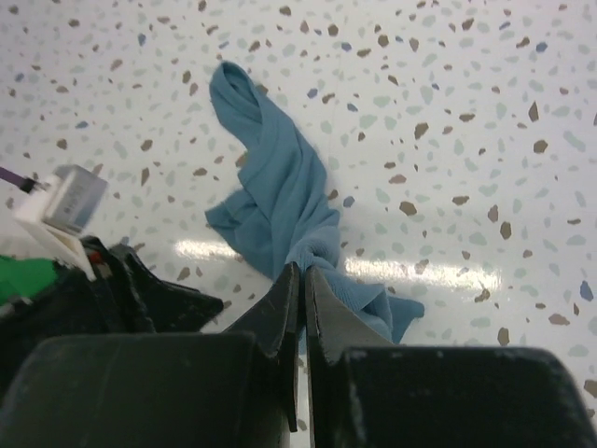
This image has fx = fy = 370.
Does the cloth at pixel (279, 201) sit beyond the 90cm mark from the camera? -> Nope
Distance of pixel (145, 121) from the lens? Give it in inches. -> 20.1in
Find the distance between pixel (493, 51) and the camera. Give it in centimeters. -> 46.6cm
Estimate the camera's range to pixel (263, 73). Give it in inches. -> 19.7in
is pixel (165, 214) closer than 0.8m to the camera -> Yep
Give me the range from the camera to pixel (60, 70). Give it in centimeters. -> 54.7cm
